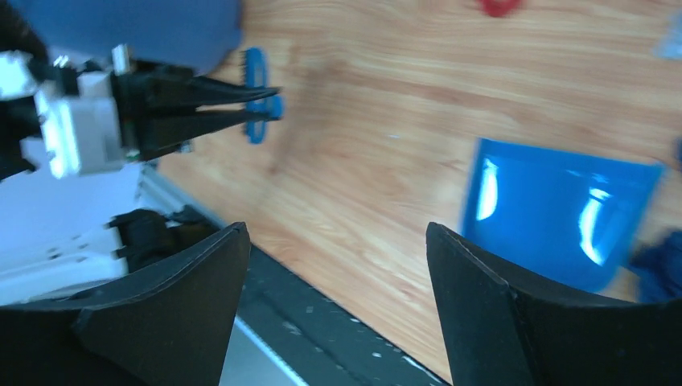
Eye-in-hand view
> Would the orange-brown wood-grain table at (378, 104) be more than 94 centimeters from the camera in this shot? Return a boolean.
False
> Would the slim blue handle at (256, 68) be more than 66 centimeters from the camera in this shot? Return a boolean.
False
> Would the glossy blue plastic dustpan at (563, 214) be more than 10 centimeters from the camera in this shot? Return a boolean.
True
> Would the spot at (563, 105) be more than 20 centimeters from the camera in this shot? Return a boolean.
True
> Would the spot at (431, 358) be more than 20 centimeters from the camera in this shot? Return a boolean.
True
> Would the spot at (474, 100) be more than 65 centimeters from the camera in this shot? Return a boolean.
False
